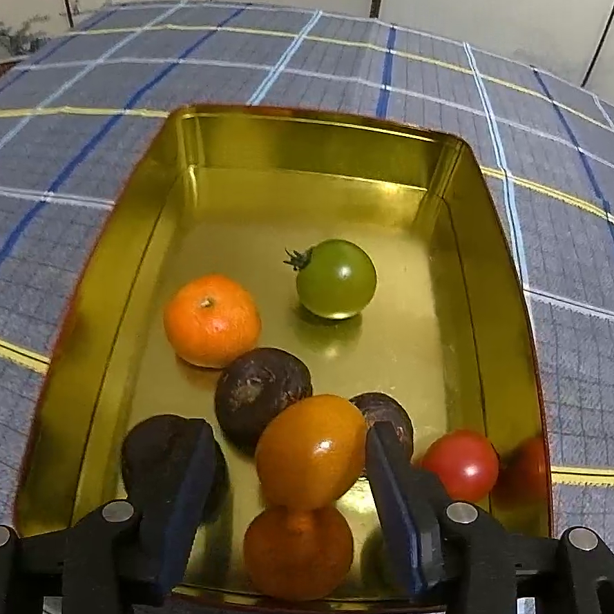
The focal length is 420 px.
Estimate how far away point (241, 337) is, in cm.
17.0
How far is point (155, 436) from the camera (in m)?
0.139
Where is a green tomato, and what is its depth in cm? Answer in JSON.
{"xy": [337, 277], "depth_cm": 18.1}
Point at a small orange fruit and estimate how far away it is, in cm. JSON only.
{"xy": [310, 455], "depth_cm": 12.1}
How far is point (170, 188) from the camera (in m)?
0.238
